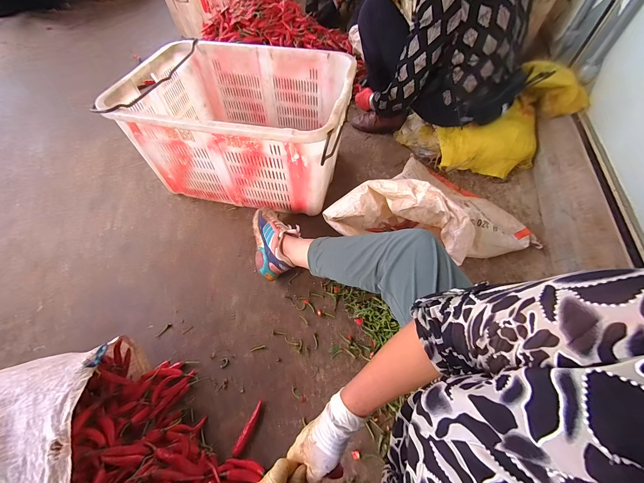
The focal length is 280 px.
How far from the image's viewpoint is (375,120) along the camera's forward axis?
47.38 inches

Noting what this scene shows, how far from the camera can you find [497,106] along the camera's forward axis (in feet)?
3.031

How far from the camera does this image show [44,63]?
1.514 m

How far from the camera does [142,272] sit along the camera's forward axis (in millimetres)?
855

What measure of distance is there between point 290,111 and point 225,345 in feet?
2.943

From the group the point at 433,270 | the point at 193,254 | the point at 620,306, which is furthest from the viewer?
the point at 193,254

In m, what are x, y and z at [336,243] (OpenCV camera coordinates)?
(0.035, 0.004, 0.684)

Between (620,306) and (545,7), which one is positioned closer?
(620,306)

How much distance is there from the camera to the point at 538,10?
1.323m

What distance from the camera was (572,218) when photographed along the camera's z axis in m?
0.840

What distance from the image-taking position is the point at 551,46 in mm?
1410

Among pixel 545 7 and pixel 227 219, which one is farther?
pixel 545 7

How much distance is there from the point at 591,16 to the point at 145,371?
2033 mm

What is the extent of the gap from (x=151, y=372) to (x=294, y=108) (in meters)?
1.002

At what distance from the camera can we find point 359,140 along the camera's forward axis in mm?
1223

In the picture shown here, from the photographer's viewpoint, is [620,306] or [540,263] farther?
[540,263]

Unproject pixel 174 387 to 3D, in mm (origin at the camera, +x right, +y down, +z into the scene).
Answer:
(-354, 352, 668)

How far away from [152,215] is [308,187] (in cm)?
57.7

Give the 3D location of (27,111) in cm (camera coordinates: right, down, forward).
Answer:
(-134.8, -59.6, 127.2)

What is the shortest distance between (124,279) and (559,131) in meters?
1.622

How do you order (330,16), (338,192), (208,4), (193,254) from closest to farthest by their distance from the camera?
(193,254) → (338,192) → (208,4) → (330,16)

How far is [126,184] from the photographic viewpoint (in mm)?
1051

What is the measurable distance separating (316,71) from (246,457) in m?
1.124
